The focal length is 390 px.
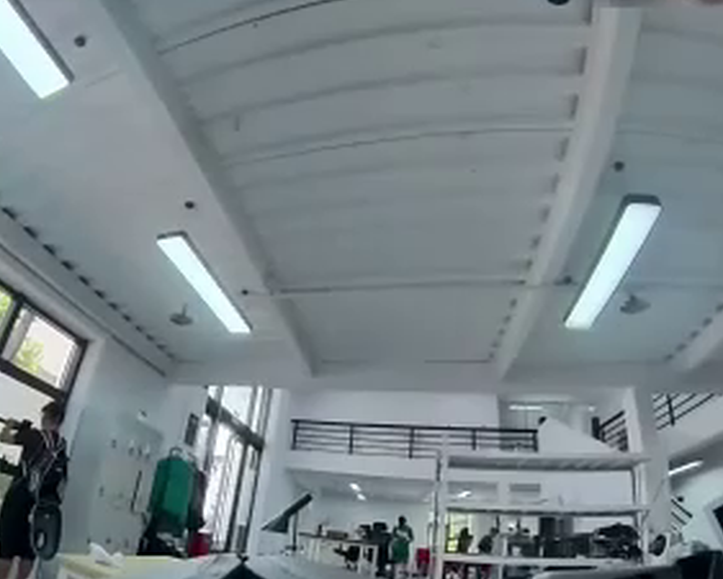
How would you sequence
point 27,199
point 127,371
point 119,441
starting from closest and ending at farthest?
point 27,199, point 119,441, point 127,371

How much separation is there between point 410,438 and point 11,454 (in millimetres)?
4438

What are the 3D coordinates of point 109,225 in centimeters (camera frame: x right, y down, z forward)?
(-175.0, -53.4, 240.6)

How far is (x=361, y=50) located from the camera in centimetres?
162.4

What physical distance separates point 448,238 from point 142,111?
1914mm

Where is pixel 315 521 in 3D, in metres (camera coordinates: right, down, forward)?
(-0.491, 3.177, 4.778)

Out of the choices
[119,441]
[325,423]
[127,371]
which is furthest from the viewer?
[325,423]

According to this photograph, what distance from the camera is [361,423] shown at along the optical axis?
192.58 inches

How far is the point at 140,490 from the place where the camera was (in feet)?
9.638

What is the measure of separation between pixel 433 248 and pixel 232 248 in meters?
1.291

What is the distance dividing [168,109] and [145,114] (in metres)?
0.302

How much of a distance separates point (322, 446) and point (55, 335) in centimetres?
344.7

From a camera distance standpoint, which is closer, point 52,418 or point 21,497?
point 21,497

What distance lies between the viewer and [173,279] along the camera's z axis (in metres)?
2.949

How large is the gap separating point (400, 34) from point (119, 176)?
171.6cm

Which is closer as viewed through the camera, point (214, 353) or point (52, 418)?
point (52, 418)

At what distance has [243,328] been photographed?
9.483ft

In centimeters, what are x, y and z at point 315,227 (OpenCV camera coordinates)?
(-28.4, -39.8, 251.5)

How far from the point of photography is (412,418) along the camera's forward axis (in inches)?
193.39

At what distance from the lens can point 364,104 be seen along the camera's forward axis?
1840 mm

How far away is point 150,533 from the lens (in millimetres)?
3302

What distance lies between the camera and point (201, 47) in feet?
5.046

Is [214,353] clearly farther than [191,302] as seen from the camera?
Yes
